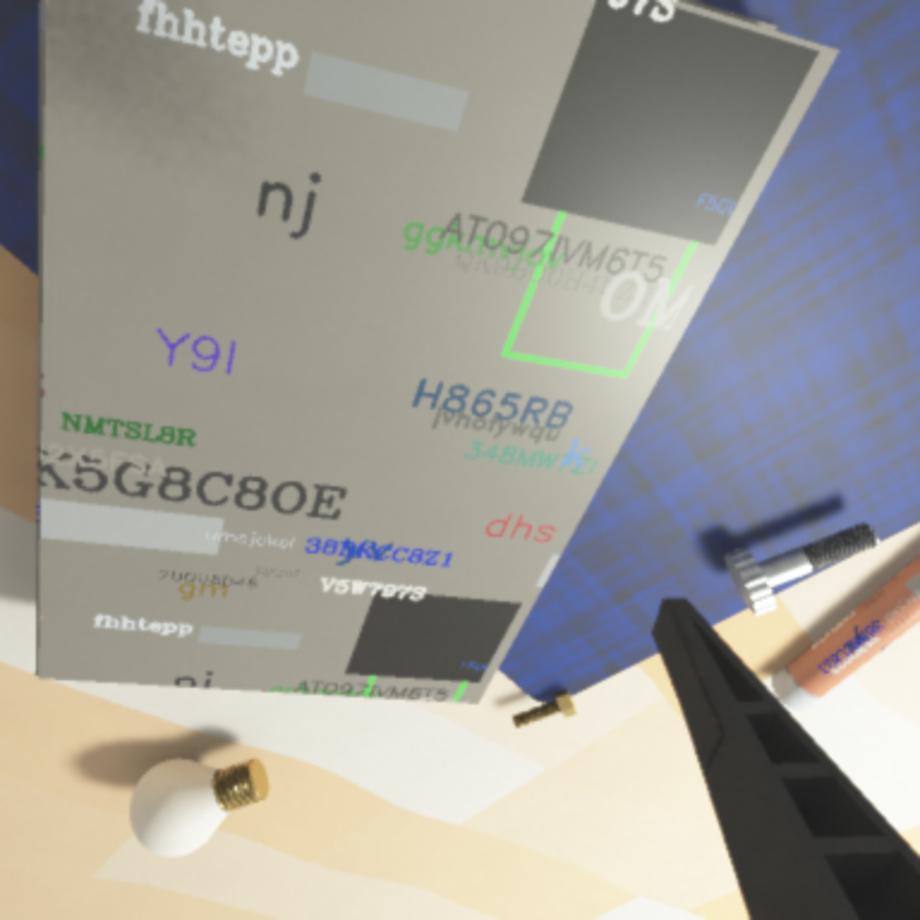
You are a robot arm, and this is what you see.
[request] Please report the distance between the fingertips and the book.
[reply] 68 mm
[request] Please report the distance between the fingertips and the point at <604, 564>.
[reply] 154 mm
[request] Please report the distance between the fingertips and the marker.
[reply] 233 mm
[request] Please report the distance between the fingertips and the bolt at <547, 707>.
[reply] 192 mm
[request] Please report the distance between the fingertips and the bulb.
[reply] 182 mm
